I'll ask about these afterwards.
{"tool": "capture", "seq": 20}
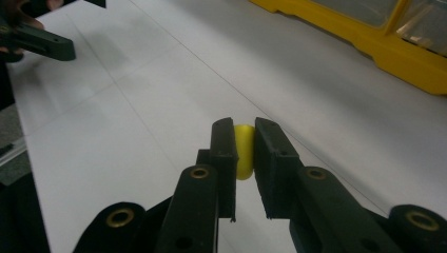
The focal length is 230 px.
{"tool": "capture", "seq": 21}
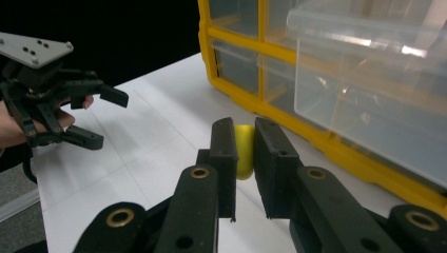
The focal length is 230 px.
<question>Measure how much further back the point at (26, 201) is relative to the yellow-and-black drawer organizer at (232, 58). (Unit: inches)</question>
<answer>by 30 in</answer>
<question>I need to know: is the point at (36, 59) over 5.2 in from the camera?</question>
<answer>yep</answer>
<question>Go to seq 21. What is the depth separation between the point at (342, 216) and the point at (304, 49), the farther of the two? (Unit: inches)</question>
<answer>Estimated 4 in.</answer>
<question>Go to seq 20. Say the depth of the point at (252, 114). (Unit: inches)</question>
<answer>Around 8 in.</answer>
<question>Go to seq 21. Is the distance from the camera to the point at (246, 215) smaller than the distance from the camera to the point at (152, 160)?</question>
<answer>yep</answer>
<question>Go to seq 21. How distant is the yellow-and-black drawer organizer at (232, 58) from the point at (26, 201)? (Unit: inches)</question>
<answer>They're about 53 in apart.</answer>
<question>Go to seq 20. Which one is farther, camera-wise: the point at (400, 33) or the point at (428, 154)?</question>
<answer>The point at (400, 33), I'd say.</answer>
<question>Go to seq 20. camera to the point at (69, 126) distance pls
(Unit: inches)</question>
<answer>I'd say 9 in.</answer>
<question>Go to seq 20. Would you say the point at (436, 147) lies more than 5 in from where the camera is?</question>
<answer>yep</answer>
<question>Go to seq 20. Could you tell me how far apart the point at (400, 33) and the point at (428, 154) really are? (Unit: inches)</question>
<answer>~4 in</answer>
